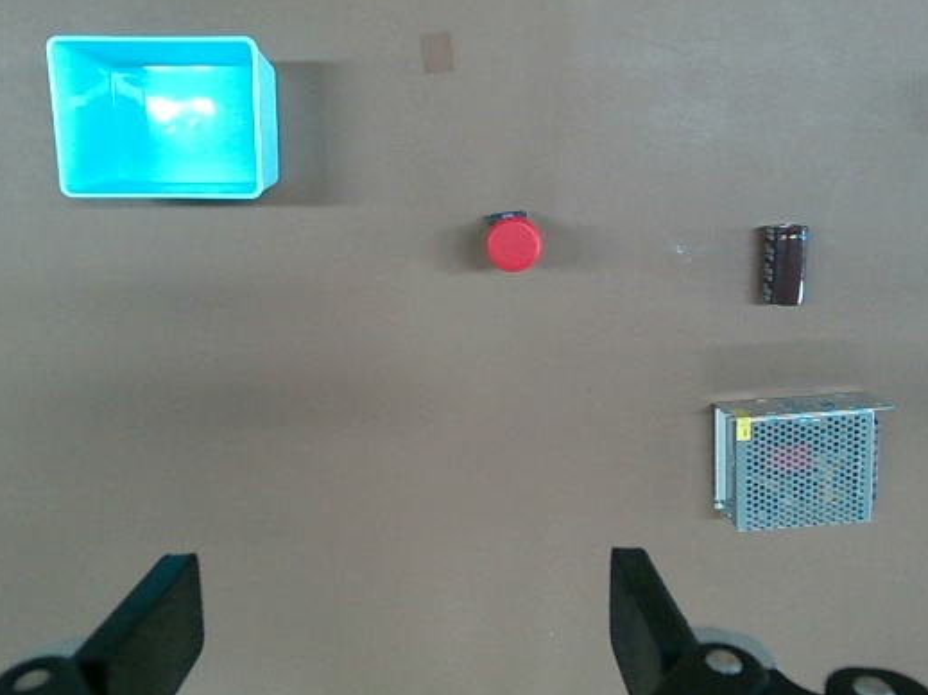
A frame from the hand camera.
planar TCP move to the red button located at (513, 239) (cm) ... 5.1 to the right; 8.0 up
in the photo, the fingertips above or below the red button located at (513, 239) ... below
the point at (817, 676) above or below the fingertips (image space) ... below
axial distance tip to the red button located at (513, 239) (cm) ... 32.8
